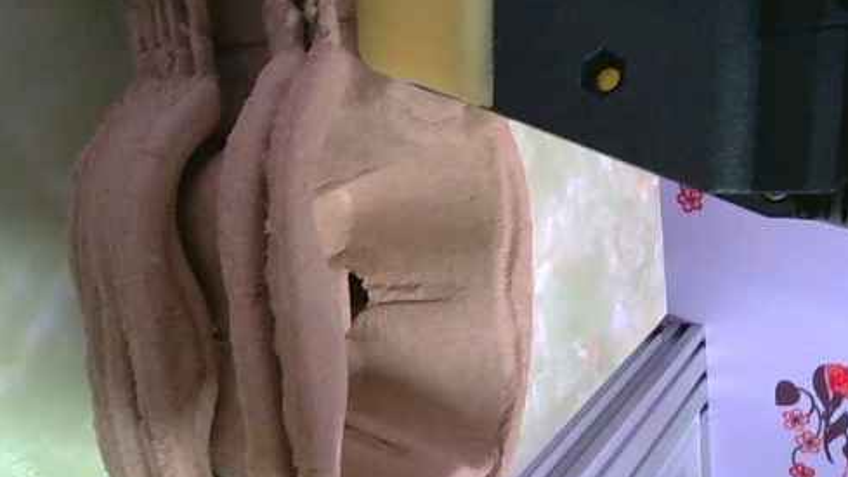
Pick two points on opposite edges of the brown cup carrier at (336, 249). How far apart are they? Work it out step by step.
Physical span ≈ 10.5 cm
Edges: (73, 263), (529, 240)
Apparent span = √((529 - 73)² + (263 - 240)²) = 457 px
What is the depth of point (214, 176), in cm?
11.3
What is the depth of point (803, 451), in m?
0.549
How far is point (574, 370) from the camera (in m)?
0.376
